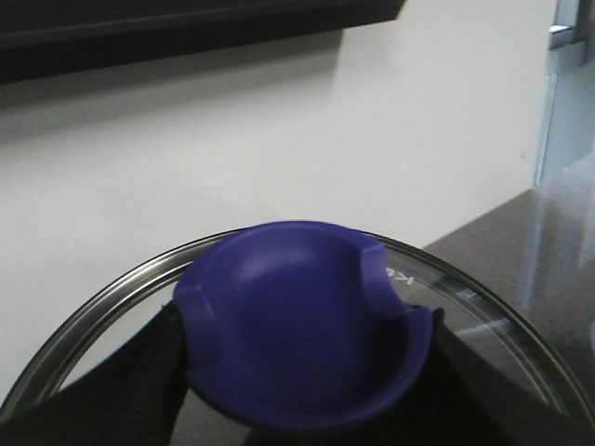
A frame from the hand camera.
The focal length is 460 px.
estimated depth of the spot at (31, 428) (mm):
63
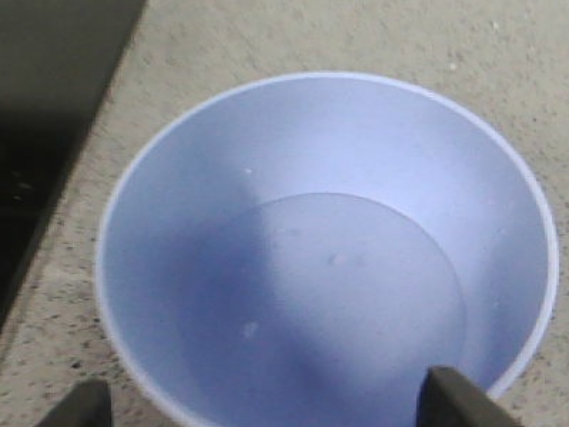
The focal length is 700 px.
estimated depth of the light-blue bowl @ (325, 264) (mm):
292
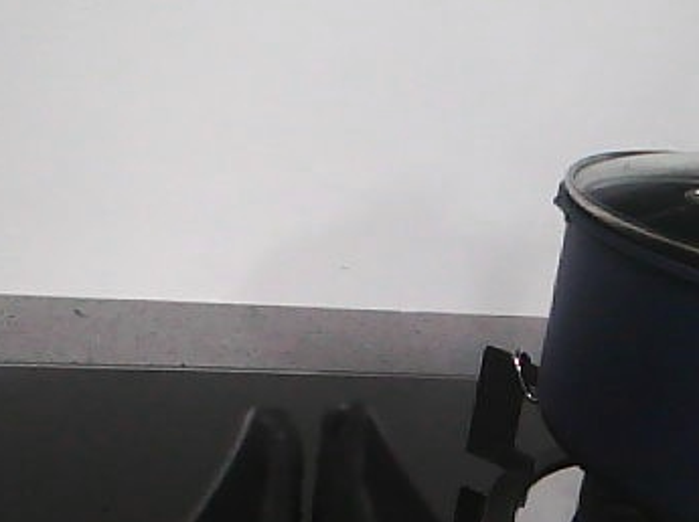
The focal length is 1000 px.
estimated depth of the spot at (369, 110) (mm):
572
